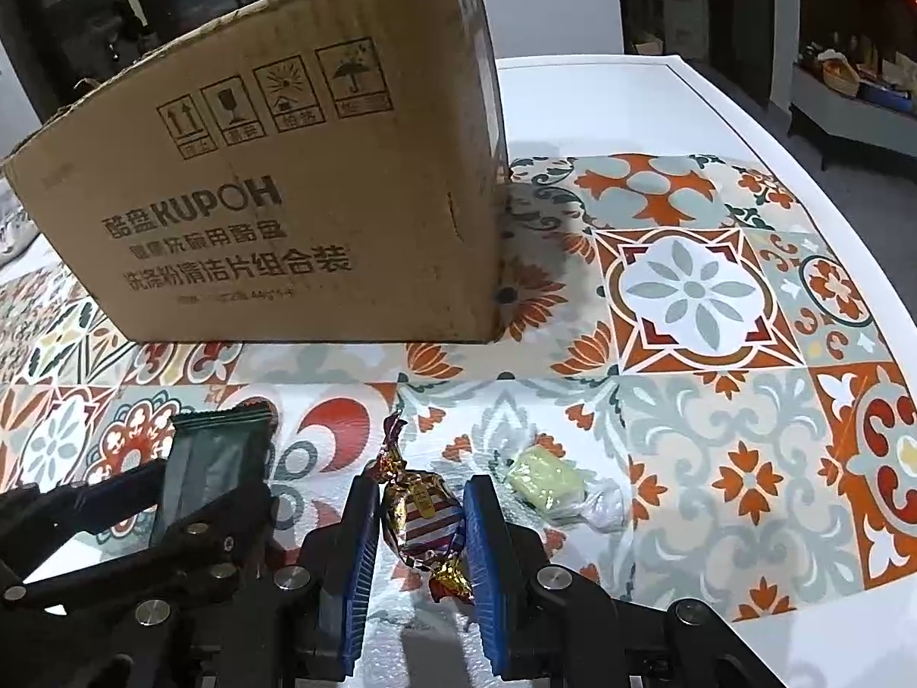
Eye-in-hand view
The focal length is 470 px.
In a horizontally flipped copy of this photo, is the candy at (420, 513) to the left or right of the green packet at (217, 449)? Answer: left
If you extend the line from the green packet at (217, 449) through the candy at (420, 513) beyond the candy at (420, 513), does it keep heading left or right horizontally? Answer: right
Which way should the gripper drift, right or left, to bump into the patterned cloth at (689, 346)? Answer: right
